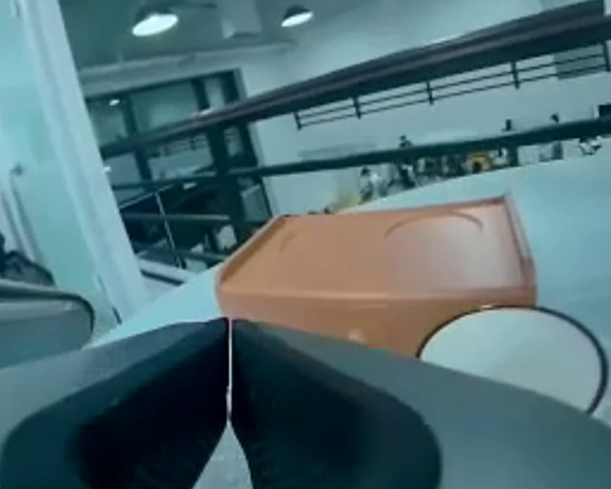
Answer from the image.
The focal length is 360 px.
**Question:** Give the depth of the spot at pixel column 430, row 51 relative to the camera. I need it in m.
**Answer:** About 0.685 meters from the camera.

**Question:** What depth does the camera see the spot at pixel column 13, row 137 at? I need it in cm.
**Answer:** About 163.4 centimeters from the camera.

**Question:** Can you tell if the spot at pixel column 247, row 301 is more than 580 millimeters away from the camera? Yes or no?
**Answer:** No

